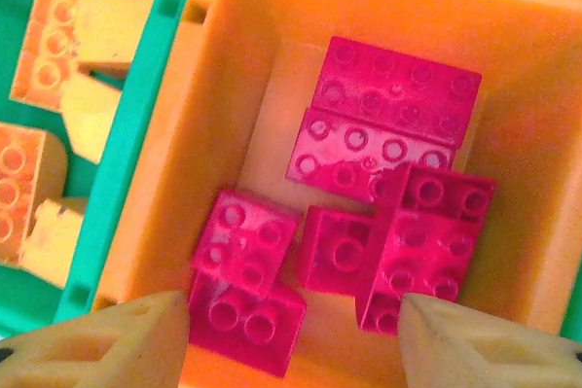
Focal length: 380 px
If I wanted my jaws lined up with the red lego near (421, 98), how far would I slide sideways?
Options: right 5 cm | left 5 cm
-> right 5 cm
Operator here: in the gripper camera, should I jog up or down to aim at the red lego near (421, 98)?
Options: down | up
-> up
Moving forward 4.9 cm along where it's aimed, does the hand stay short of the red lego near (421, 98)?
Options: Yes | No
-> Yes
